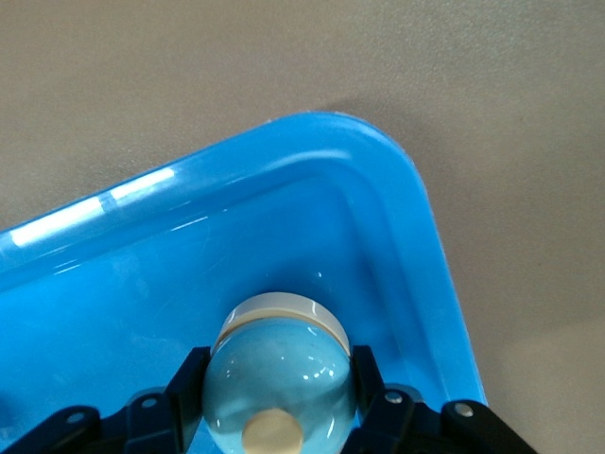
Question: the depth at the spot at pixel x=200, y=392?
Answer: It's about 5 in away.

Question: Depth estimate for the spot at pixel x=281, y=149, please.
Answer: Around 4 in.

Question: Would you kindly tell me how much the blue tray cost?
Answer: I can't tell from the photo.

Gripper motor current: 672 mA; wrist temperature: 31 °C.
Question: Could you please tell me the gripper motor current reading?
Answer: The gripper motor current is 672 mA.

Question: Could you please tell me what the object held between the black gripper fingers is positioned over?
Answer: A blue tray.

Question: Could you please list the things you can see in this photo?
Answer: I can see a blue tray, a rounded light-blue object with cream-coloured parts, black gripper fingers and a beige-brown surface.

Question: Looking at this photo, what's the depth of the spot at pixel x=221, y=119?
Answer: 6 in or so.

Question: From the camera, how far is the point @ x=281, y=363?
Answer: Depth: 5 in.

